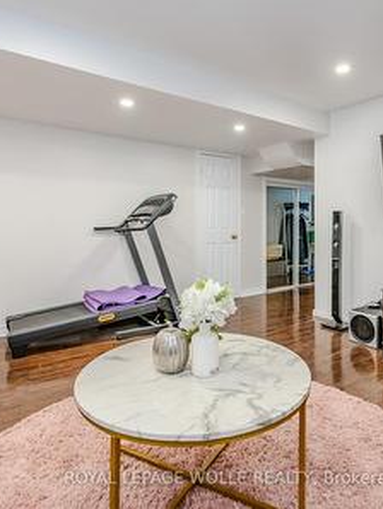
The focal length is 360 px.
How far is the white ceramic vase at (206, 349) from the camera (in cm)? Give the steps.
Edge pixels: (206, 323), (204, 377)
True size ~ 24.2 cm
Size in pixels = sqrt((206 - 204)**2 + (377 - 323)**2) = 54 px
Distance from the camera = focal length * true size / size in pixels = 360 * 24.2 / 54 = 161.3 cm
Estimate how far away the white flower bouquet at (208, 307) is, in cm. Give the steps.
Edge pixels: (178, 307), (237, 307)
True size ~ 25.9 cm
Size in pixels = 237 - 178 = 59 px
Distance from the camera = focal length * true size / size in pixels = 360 * 25.9 / 59 = 158.0 cm
